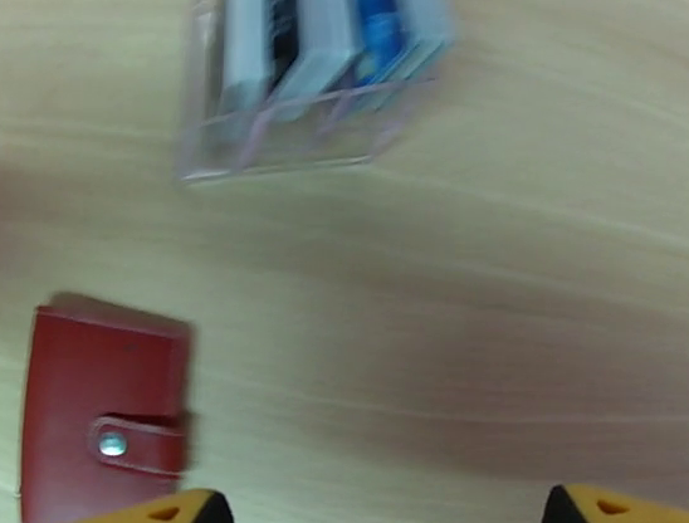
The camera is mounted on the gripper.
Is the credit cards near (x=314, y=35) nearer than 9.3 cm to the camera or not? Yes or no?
No.
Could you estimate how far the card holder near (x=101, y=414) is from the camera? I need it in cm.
The camera is 19.6 cm from the card holder near (x=101, y=414).
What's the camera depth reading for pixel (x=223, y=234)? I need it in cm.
Approximately 23.6 cm.
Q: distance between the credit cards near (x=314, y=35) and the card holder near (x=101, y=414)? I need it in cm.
About 17.4 cm.
